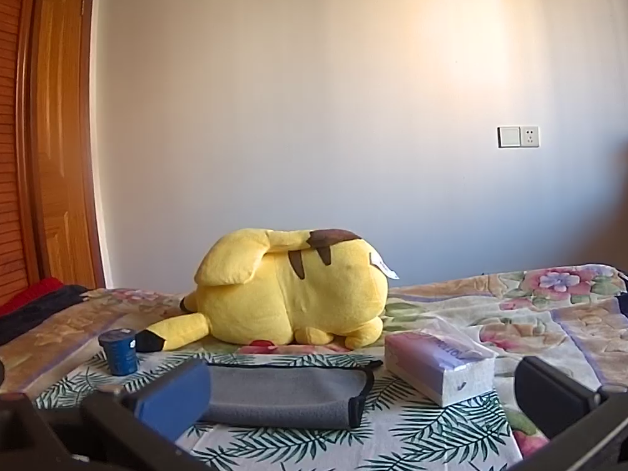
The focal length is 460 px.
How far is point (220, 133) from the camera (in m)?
1.849
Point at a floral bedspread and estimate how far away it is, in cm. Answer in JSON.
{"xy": [562, 317], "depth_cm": 87.6}
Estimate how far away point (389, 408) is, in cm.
56.1
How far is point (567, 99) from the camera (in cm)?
168.7
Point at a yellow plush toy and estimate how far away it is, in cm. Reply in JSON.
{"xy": [316, 286], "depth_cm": 84.9}
